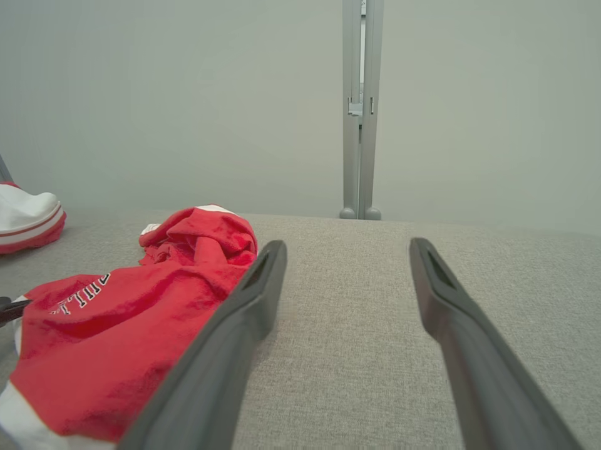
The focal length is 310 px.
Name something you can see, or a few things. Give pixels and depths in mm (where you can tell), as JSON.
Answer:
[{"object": "metal post", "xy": [359, 106], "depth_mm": 661}, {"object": "garment", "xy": [124, 319]}]

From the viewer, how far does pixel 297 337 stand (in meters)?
0.252

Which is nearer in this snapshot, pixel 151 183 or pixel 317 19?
pixel 317 19

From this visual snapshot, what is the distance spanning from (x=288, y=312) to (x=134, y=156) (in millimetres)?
727

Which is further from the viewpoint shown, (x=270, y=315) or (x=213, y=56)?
(x=213, y=56)

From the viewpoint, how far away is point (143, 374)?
0.555 ft

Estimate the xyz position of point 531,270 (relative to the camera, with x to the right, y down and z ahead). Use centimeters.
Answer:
(25.5, 5.1, 31.2)

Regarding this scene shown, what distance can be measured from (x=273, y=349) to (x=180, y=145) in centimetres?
67.0

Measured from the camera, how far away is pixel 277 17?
2.011 ft

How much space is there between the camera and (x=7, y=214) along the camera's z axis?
37.7 centimetres

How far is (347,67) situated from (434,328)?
65.5 cm

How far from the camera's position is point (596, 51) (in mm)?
513

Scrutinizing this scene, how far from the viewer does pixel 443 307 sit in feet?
0.248

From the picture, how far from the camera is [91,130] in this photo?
0.816 m

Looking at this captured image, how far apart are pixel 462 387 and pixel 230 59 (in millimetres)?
743

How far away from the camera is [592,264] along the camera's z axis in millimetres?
320

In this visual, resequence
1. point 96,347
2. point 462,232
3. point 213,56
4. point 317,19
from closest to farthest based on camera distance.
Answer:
1. point 96,347
2. point 462,232
3. point 317,19
4. point 213,56

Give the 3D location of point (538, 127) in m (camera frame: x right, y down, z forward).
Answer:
(0.506, -0.208, 0.597)
